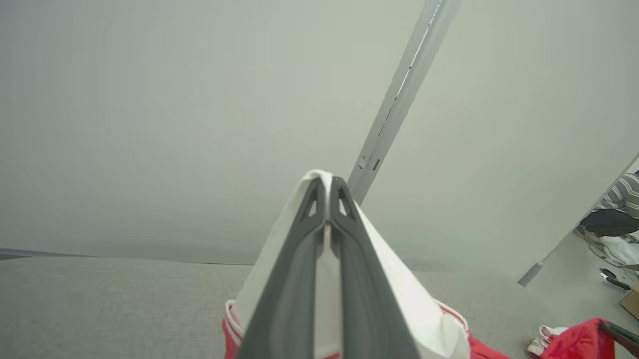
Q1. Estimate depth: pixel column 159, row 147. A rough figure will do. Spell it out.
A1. Twenty inches.

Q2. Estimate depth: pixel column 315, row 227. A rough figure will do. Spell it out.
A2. Three inches.

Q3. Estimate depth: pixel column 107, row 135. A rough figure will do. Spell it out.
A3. Nineteen inches.

